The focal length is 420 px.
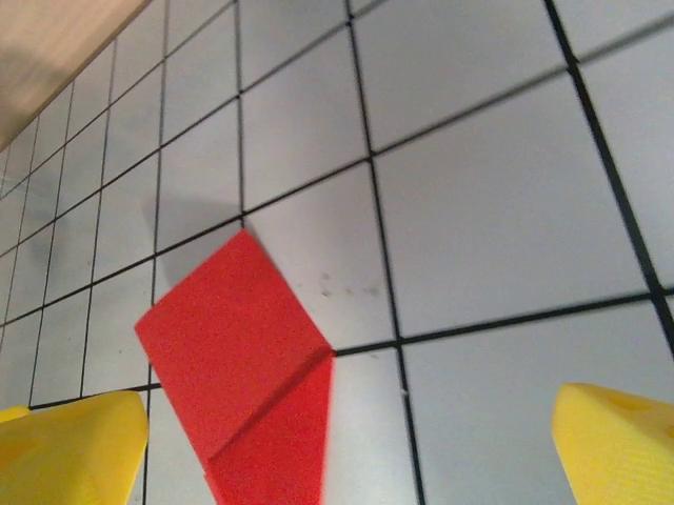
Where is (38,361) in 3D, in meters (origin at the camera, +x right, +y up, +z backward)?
(-0.296, -0.104, -0.409)

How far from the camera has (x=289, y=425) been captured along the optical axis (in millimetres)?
212

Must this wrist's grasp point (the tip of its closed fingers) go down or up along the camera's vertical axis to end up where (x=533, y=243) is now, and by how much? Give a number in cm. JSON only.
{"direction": "up", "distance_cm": 4.0}

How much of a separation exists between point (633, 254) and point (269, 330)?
174 millimetres

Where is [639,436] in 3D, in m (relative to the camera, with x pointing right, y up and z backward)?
(0.049, -0.029, -0.066)

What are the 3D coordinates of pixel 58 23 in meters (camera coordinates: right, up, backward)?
(-0.325, 0.273, -0.482)

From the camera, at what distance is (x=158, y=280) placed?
318 mm

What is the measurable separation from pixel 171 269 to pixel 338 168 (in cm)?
15.7

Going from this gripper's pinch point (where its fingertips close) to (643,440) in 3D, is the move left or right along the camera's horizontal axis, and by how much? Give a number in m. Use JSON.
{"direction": "right", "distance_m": 0.046}

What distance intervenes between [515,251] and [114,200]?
0.362m

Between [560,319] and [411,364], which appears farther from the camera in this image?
[411,364]

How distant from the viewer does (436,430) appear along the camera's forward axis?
0.174m

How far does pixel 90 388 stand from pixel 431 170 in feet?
1.062

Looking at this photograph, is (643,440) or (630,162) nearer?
(643,440)

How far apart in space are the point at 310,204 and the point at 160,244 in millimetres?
150

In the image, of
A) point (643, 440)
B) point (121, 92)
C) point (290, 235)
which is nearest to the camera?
point (643, 440)

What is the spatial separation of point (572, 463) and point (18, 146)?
760mm

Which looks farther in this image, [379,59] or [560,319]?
[379,59]

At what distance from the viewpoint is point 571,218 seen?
0.532 feet

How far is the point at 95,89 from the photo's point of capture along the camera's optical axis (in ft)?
1.569

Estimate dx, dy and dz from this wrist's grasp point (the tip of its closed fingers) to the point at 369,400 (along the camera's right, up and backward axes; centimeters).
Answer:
(1.3, -3.3, -10.2)

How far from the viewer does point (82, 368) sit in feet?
1.166

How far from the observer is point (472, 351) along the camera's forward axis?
17.3 centimetres

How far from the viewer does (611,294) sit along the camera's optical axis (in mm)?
149

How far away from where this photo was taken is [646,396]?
13.7cm

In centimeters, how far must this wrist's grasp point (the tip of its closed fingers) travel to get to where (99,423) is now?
4.9

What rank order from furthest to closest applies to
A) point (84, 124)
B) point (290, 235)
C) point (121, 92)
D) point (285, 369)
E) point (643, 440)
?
point (84, 124) > point (121, 92) > point (290, 235) > point (285, 369) > point (643, 440)
